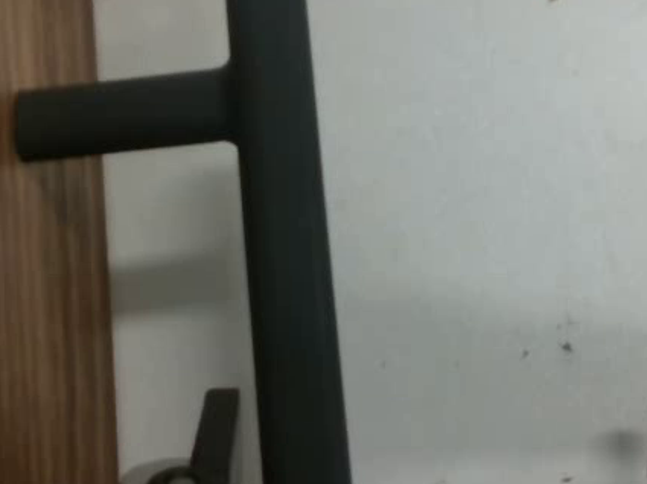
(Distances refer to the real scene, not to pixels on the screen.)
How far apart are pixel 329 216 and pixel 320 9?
57 millimetres

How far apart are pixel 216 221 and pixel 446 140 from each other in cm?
6.3

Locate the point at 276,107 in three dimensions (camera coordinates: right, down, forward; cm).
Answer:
(-0.8, -2.3, 15.7)

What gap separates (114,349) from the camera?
0.237 meters

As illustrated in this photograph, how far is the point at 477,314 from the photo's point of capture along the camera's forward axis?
0.229 metres

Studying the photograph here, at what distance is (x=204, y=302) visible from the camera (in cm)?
23.7

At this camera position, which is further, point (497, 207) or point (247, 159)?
point (497, 207)

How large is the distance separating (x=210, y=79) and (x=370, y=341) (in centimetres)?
9.0

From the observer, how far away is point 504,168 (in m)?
0.235

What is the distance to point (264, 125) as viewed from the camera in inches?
6.14

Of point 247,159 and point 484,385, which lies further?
point 484,385

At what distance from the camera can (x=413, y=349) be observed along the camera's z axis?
229mm

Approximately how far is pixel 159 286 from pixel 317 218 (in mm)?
96

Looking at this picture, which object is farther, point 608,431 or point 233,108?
point 608,431

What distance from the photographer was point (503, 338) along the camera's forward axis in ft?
0.747

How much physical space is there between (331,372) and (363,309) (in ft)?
0.274

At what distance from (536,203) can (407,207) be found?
0.105 ft

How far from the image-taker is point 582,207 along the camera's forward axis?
9.11 inches

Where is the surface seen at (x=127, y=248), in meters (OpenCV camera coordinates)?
(-0.052, 0.002, 0.242)

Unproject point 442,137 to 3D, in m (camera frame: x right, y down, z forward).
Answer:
(0.030, -0.027, 0.238)

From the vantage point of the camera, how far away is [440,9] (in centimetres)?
24.5
